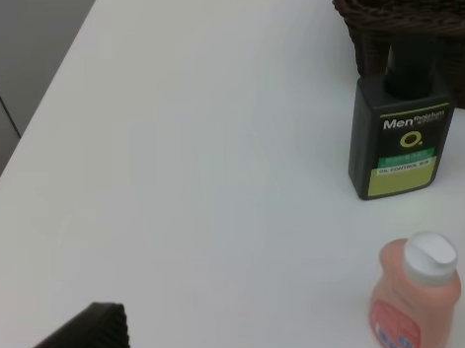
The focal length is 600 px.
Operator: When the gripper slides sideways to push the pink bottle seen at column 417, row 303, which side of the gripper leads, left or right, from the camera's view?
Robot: right
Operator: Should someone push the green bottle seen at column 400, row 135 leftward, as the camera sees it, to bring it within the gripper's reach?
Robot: yes
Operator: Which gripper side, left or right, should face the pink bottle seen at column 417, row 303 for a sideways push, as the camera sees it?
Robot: right
